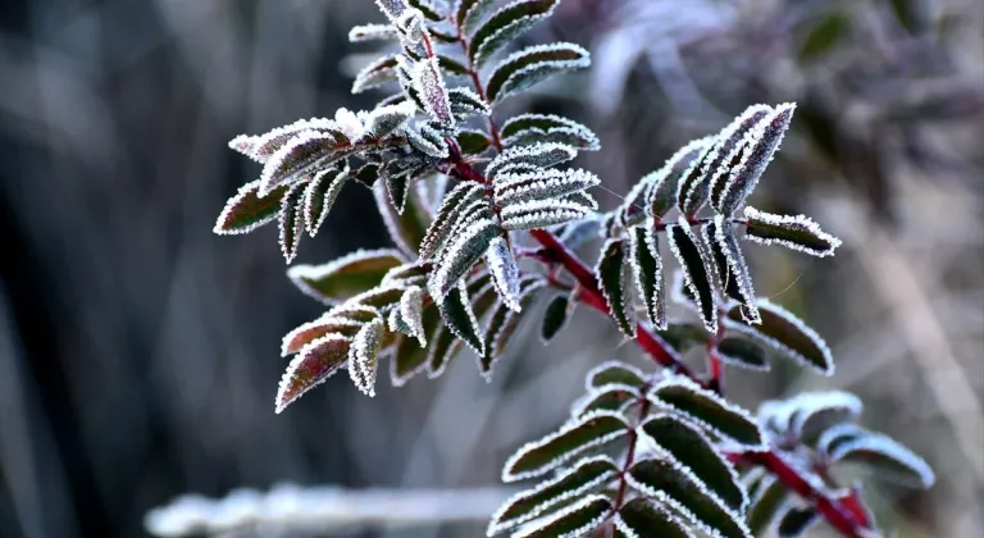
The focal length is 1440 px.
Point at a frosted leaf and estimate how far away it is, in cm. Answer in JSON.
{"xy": [564, 445], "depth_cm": 19.4}
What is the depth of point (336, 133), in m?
0.169
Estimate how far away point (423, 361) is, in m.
0.203
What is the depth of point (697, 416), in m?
0.193
